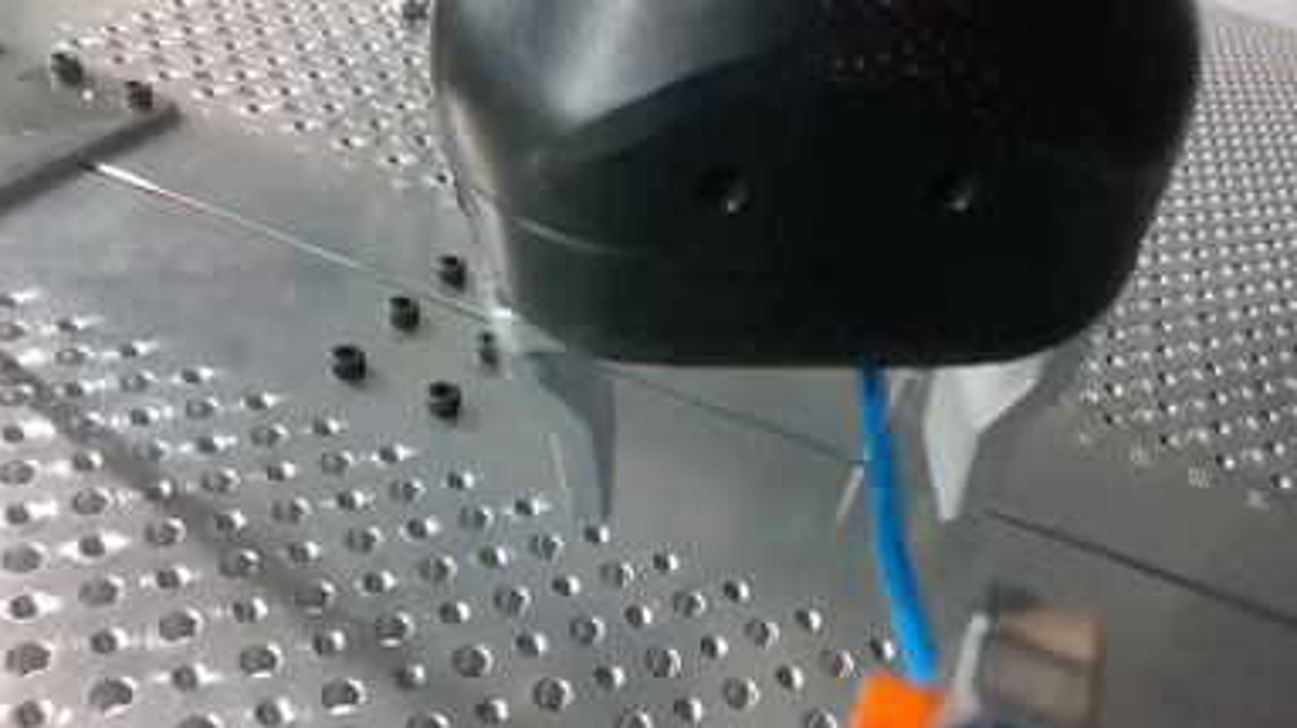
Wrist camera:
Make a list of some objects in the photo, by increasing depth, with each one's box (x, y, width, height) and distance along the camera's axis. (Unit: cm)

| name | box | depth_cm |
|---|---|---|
| black bolt | [328, 345, 38, 38] | 29.8 |
| black bolt | [427, 383, 34, 37] | 30.1 |
| black bolt | [386, 295, 34, 37] | 32.0 |
| black bolt | [437, 254, 30, 37] | 34.4 |
| black bolt | [122, 81, 30, 31] | 37.6 |
| black bolt | [47, 51, 38, 34] | 37.8 |

